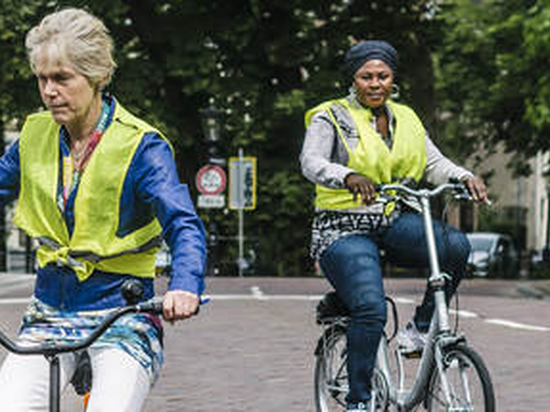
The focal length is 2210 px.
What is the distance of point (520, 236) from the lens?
47.7 m

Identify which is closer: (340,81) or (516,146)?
(340,81)

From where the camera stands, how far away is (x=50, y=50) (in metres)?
4.21

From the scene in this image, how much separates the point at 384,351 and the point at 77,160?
2303 millimetres

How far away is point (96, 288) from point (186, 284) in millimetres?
300

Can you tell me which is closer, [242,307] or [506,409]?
[506,409]

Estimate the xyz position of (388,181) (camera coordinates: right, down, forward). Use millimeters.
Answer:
(337, -75, 6778)

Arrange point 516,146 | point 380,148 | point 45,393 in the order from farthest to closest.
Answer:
point 516,146 > point 380,148 > point 45,393

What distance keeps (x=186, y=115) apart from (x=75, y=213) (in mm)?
27361

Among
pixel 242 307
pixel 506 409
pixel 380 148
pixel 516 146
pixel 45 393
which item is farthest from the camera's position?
pixel 516 146

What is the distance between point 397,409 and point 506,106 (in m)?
34.3

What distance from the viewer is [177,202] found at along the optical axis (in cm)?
424

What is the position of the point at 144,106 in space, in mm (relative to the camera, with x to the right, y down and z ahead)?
(-1750, -1345, 29839)

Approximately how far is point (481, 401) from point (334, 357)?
3.28 feet

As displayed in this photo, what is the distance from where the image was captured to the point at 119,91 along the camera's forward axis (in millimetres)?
29483

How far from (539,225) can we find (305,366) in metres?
56.8

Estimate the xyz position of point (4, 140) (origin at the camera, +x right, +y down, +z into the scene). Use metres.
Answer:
(-3.90, -0.95, 31.89)

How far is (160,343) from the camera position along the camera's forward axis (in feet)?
14.5

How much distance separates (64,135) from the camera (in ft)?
14.3

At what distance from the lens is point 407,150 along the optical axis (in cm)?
682

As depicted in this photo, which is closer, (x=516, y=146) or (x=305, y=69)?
(x=305, y=69)

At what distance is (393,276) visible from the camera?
30.9 metres

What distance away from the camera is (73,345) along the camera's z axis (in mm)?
4006
